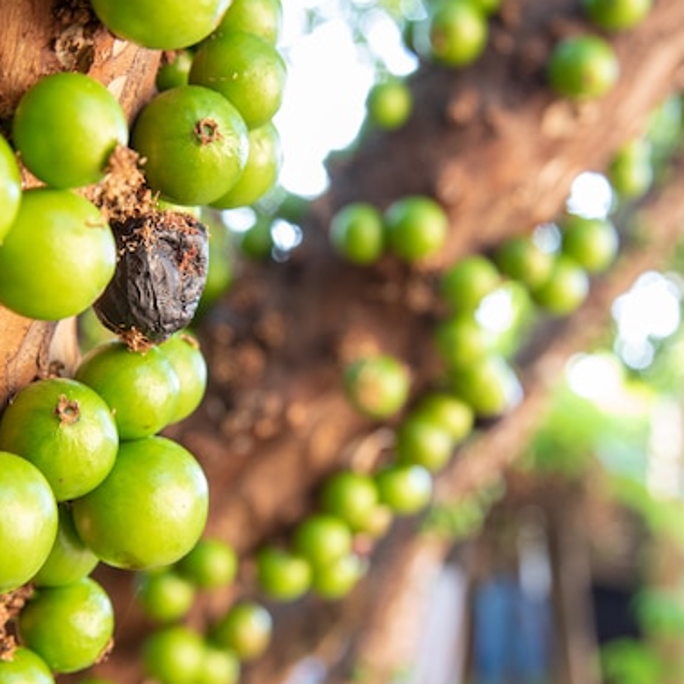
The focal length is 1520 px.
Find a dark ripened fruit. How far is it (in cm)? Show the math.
Position in the image: (155, 278)
Edges: (128, 342), (180, 213)
Apparent size = √((180 − 128)² + (342 − 213)²) = 139 px
Physical size ≈ 1.8 cm
Depth = focal length × physical size / apparent size = 1520 × 1.8 / 139 = 19.7 cm
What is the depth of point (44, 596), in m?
0.209
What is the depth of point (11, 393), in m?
0.197
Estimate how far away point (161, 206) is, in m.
0.198
